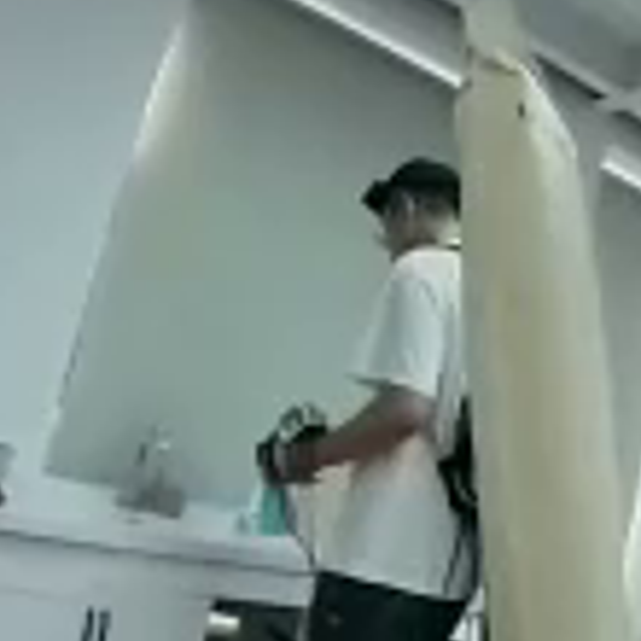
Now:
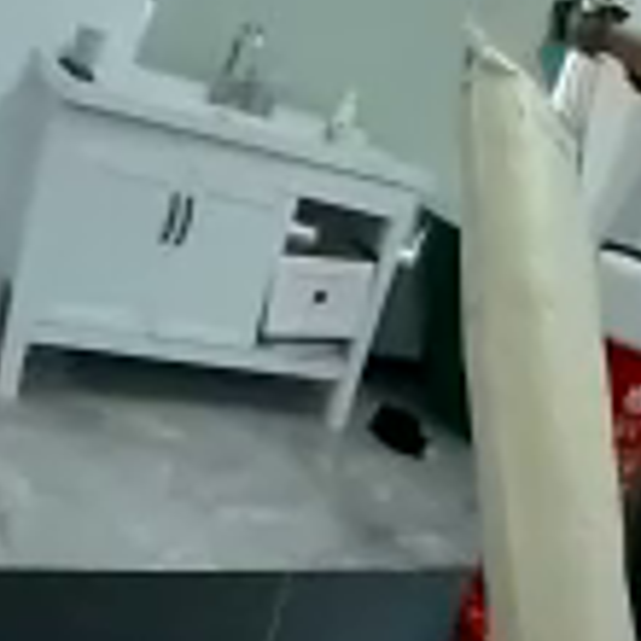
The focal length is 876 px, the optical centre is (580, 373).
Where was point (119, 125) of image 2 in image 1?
[30, 545]
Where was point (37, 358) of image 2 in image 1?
out of view
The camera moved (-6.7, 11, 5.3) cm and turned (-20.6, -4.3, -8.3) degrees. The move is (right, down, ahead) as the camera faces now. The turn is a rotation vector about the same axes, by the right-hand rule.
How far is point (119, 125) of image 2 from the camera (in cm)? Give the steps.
Match in image 1: (30, 545)
Lens distortion: too large to triangulate
Depth: about 181.6 cm
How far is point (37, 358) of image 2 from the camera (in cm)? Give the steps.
Match in image 1: out of view, so can't triangulate
Depth: about 215.3 cm
